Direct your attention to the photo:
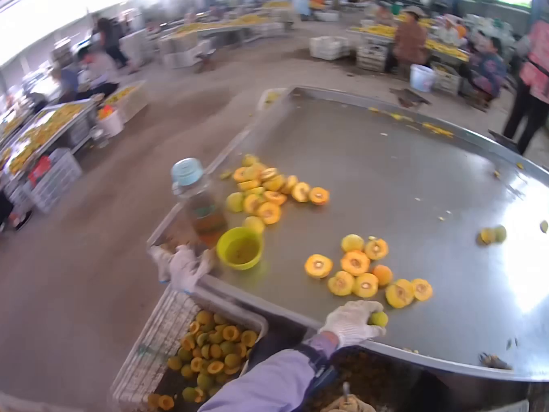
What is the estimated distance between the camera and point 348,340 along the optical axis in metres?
0.404

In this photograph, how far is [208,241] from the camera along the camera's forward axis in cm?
71.2

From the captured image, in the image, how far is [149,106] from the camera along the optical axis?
2.294 m

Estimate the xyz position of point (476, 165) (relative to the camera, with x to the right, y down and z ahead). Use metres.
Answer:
(0.954, -0.200, 0.874)

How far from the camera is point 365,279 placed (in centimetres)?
55.3

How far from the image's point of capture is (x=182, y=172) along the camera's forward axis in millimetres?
531

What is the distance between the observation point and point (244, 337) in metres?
0.803

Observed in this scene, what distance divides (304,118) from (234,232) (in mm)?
674

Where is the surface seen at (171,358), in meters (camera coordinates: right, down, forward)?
(-0.408, 0.595, 0.780)

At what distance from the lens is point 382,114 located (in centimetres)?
106.4

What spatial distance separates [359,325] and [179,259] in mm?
440

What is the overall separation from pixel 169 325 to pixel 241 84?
7.882 ft

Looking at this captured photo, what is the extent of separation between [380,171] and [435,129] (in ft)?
1.681

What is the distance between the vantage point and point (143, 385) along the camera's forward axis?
0.626 meters

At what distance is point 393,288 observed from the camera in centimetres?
53.2

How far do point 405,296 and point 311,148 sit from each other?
632mm

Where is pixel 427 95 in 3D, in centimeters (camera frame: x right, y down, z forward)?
(151.0, -111.0, 193.8)

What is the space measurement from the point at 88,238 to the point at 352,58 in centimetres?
351.1
